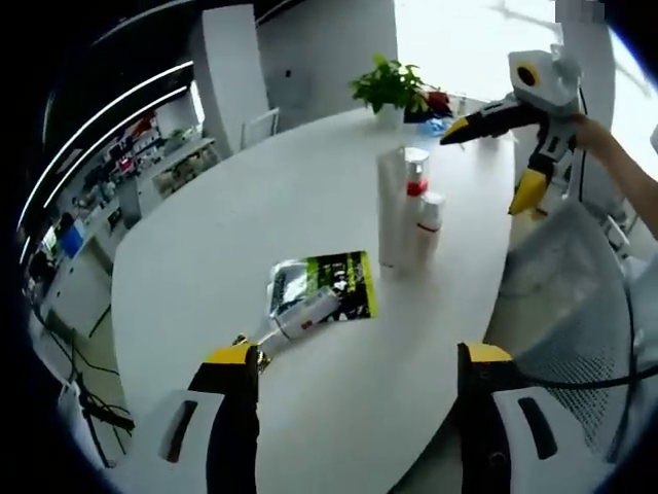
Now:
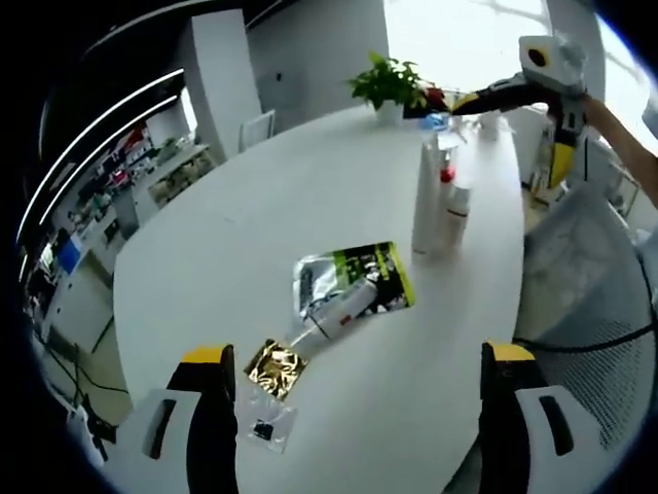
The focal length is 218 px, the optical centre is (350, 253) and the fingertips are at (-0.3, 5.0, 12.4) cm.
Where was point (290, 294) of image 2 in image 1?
[264, 296]
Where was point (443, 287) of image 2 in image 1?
[409, 301]
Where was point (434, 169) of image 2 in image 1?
[396, 183]
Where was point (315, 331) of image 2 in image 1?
[278, 333]
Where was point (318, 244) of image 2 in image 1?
[298, 249]
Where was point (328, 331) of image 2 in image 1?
[290, 334]
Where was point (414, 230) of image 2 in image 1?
[380, 243]
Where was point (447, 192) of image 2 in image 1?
[416, 206]
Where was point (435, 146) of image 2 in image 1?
[401, 159]
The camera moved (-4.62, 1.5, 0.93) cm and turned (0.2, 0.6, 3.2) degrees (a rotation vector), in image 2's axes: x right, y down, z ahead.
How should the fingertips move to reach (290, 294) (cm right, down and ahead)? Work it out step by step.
Match in image 1: (264, 296)
Lens distortion: too large to triangulate
Depth ~ 30.2 cm
Right of the camera ~ -8.7 cm
Down from the camera ~ 5.9 cm
Offset = (right, down, depth) - fingertips = (-8.7, 5.9, 30.2) - (-0.3, 5.0, 12.4) = (-8.4, 0.9, 17.8) cm
Would the fingertips close on that exact spot? no
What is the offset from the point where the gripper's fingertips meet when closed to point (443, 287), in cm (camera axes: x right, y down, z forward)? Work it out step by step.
Match in image 1: (409, 301)
Lens distortion: too large to triangulate
Depth ~ 27.6 cm
Right of the camera ~ 12.7 cm
Down from the camera ~ 4.6 cm
Offset = (right, down, depth) - fingertips = (12.7, 4.6, 27.6) - (-0.3, 5.0, 12.4) = (13.0, -0.4, 15.2) cm
Would the fingertips close on that exact spot? no
